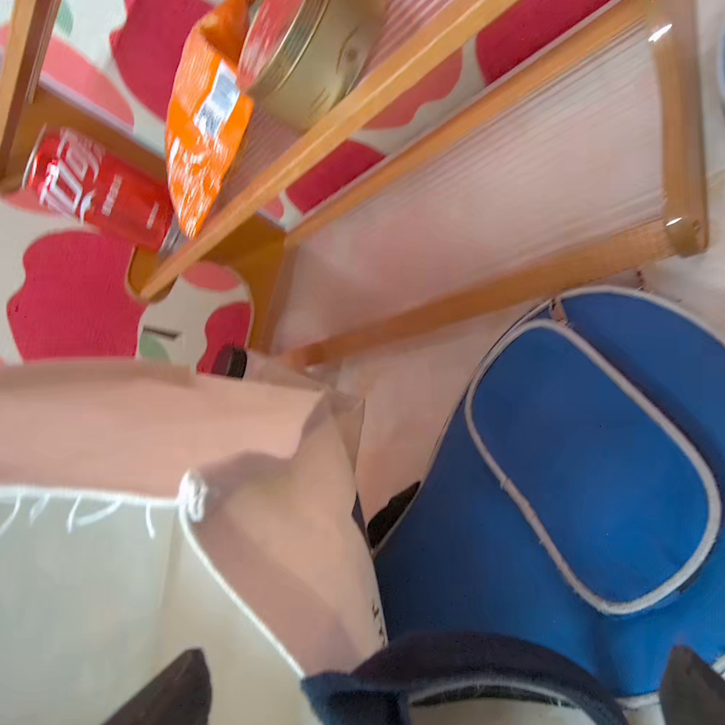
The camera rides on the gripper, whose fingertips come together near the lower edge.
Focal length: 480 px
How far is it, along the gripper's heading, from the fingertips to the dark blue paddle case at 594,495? 12.6cm
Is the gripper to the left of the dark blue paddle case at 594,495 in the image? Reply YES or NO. YES
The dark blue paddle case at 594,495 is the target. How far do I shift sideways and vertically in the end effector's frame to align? right 7.7cm, then down 5.1cm
